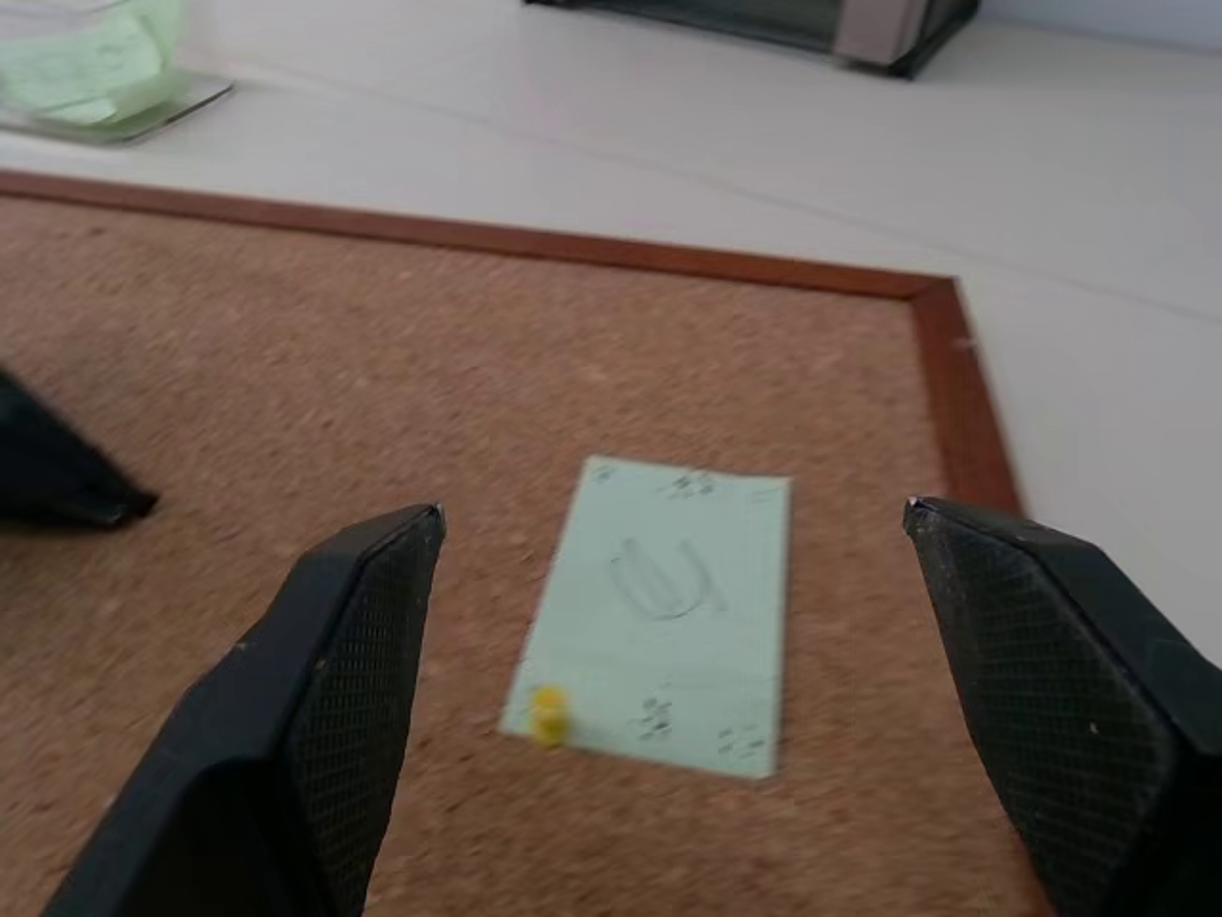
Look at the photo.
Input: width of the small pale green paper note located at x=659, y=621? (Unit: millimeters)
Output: ~51 millimeters
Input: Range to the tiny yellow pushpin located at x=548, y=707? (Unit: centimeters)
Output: ~14.1 centimeters
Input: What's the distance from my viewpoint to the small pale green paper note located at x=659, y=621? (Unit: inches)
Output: ~6.2 inches
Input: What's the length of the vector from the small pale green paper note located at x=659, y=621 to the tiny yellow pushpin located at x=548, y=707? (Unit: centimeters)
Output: ~3.1 centimeters
